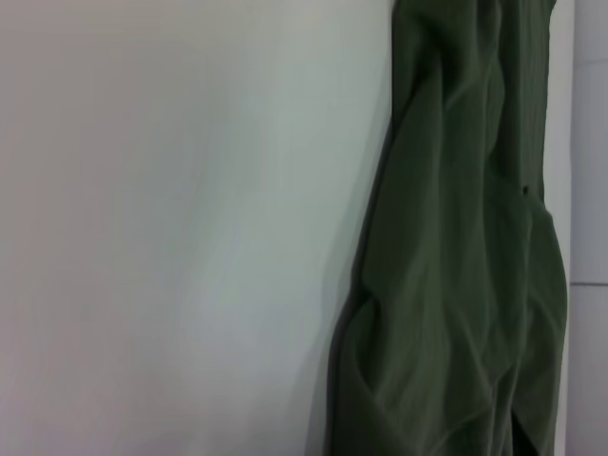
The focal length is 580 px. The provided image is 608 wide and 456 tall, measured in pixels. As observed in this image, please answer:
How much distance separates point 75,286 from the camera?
0.103m

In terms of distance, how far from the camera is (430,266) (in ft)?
0.768

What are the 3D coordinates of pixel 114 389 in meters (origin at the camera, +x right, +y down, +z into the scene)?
(-0.035, 0.030, 0.110)

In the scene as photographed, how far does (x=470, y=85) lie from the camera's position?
0.871ft

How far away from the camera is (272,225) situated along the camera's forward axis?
0.160m

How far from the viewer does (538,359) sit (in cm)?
43.7

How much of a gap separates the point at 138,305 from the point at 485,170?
0.304m

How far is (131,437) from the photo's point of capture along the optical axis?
114mm

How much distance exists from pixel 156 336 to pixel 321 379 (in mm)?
77

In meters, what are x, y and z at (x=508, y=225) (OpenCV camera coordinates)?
(0.131, -0.004, 0.361)

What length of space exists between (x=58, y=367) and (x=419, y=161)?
0.540 feet

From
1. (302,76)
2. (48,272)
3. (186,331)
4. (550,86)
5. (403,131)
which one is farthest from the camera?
(550,86)

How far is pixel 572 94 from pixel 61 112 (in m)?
1.049

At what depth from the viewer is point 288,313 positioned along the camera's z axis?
167 mm

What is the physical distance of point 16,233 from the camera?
94 millimetres

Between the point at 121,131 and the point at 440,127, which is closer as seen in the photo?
the point at 121,131

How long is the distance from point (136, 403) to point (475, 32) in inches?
8.68

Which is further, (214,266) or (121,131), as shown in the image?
(214,266)

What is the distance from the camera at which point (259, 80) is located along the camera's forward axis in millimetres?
156

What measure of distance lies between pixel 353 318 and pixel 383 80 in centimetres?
9.9

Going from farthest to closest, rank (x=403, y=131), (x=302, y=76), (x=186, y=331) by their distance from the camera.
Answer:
(x=403, y=131) → (x=302, y=76) → (x=186, y=331)

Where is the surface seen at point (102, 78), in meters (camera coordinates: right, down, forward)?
(-0.037, -0.029, 0.109)
